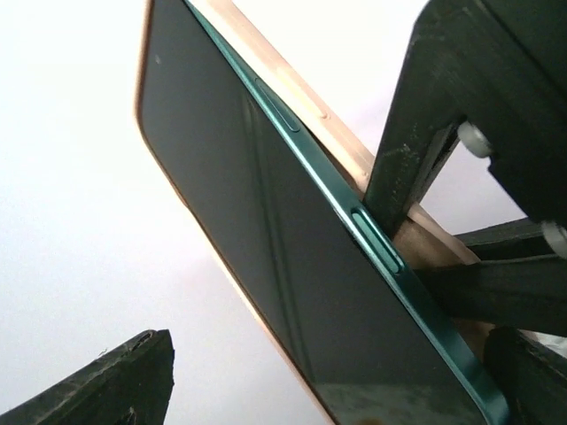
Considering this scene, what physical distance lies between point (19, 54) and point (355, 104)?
28.3cm

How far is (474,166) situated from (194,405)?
0.402 m

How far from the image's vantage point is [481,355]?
9.0cm

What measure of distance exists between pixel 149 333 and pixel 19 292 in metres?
0.365

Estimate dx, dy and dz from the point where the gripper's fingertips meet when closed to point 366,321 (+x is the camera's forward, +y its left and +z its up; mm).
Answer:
(1, -10, 6)

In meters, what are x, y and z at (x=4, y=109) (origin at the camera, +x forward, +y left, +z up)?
(0.338, 0.229, 0.086)

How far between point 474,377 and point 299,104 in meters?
0.073

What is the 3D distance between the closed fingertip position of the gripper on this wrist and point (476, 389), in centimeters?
3.5

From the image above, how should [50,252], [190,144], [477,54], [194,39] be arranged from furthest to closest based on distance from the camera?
1. [50,252]
2. [190,144]
3. [194,39]
4. [477,54]

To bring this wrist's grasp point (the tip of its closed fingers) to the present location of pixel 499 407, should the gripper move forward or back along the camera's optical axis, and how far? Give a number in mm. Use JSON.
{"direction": "back", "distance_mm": 19}

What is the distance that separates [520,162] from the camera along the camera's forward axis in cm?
5.2

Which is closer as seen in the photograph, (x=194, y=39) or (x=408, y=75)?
(x=408, y=75)

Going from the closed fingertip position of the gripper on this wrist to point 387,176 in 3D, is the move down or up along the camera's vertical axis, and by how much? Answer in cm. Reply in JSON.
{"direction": "up", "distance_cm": 4.1}

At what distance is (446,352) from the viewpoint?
7.9 centimetres

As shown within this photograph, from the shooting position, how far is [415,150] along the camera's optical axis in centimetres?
6.7

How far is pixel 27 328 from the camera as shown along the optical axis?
1.291 feet

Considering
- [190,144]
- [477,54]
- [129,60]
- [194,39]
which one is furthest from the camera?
[129,60]

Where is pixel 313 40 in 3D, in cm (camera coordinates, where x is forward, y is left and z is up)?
(34.3, -2.7, 15.5)

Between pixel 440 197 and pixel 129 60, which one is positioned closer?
pixel 129 60

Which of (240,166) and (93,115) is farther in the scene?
(93,115)

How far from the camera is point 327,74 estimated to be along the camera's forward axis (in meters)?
0.350

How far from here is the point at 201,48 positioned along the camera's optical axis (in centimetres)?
10.6

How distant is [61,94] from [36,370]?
0.275m

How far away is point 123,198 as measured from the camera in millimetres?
362

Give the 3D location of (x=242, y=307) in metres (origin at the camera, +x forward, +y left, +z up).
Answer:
(0.407, 0.042, -0.099)

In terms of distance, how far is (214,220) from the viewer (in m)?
0.152

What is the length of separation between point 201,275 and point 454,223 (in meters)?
0.270
